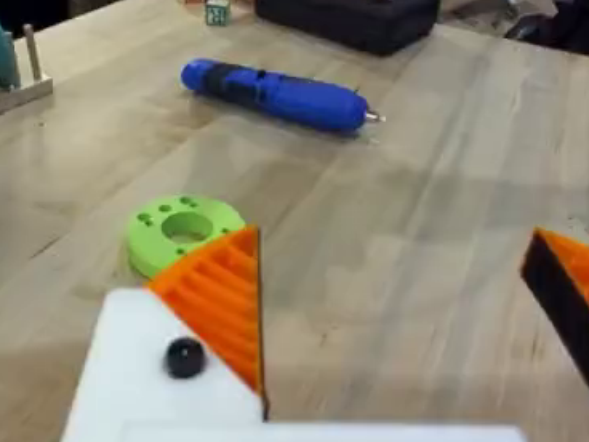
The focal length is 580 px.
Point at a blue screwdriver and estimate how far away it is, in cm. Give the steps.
Position in the image: (316, 104)
Edges: (183, 71), (382, 120)
Apparent size = √((382 - 183)² + (120 - 71)²) = 205 px
Real size ≈ 22.2 cm
Depth = focal length × real size / apparent size = 580 × 22.2 / 205 = 62.8 cm
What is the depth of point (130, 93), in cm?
64.2
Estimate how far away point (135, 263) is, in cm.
40.8
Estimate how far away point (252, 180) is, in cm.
51.8
